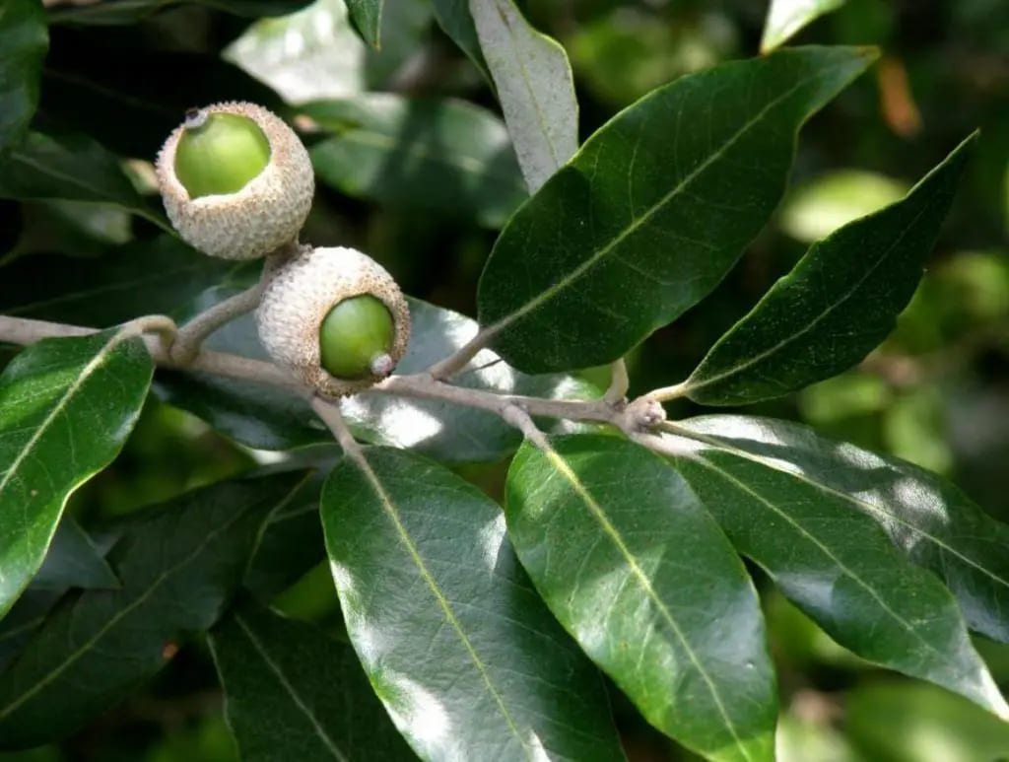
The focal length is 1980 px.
Of the elongated leaf near (369,410) and point (177,99), the more remote from the camera is point (177,99).
The direct distance between the rough textured acorn cup near (250,204) and the elongated leaf near (369,410) works out to 39 mm.
The scene depth at the acorn pair near (265,216) is 207 mm.
The young leaf near (653,208) has a depth from the camera of 199 mm.
The distance from the acorn pair near (265,216) to the young leaf near (653,208) is 41 mm.
